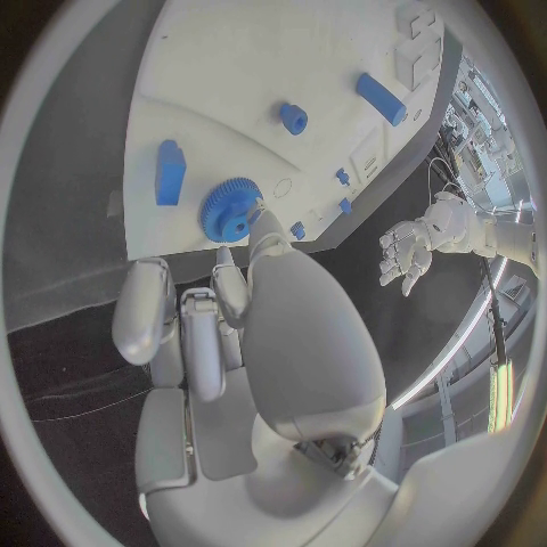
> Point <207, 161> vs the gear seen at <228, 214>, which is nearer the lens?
point <207, 161>
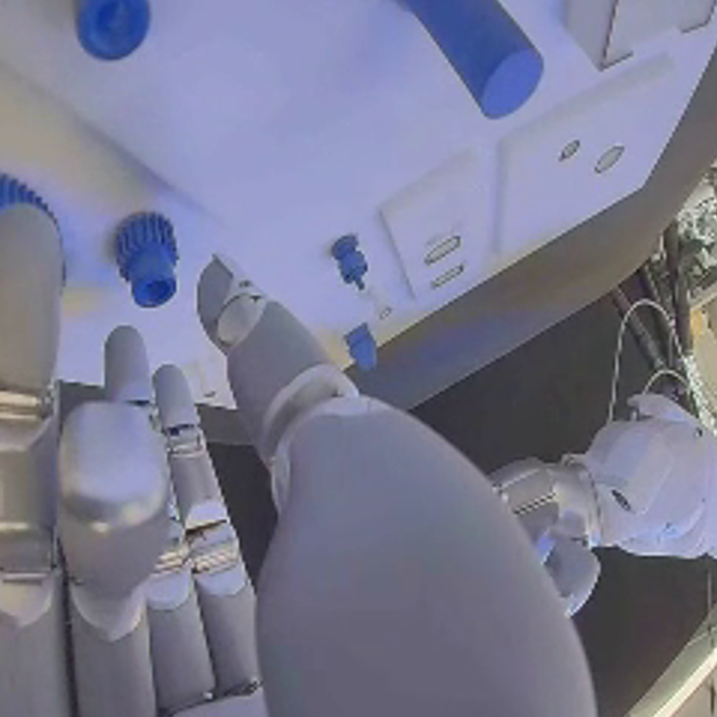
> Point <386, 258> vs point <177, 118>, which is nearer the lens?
point <177, 118>
